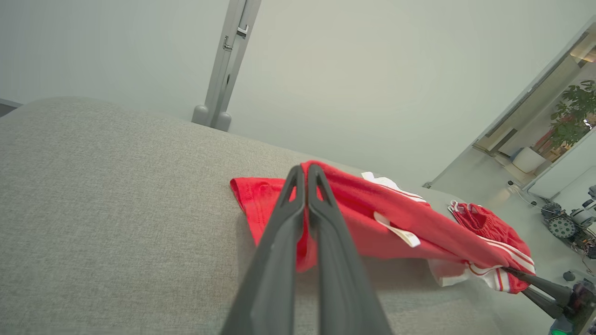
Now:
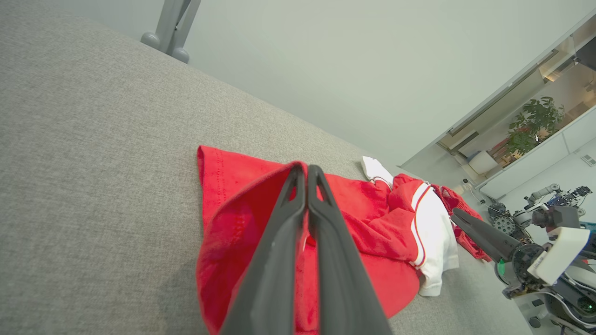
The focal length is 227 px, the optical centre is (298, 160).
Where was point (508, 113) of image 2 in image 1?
[547, 103]
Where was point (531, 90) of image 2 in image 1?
[567, 77]
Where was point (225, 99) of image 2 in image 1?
[271, 163]
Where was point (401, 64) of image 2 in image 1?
[414, 92]
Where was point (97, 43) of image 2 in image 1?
[183, 141]
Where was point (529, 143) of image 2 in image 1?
[576, 132]
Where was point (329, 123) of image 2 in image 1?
[355, 152]
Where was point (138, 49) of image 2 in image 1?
[207, 137]
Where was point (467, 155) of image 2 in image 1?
[510, 154]
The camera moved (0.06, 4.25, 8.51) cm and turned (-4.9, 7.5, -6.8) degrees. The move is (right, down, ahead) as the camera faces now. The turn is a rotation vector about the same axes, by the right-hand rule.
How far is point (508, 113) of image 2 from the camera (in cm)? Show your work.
Same point in image 1: (547, 103)
Lens distortion: too large to triangulate
Depth by eye ≈ 340.9 cm
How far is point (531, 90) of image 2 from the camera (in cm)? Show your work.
Same point in image 1: (567, 77)
Lens distortion: too large to triangulate
Depth by eye ≈ 316.8 cm
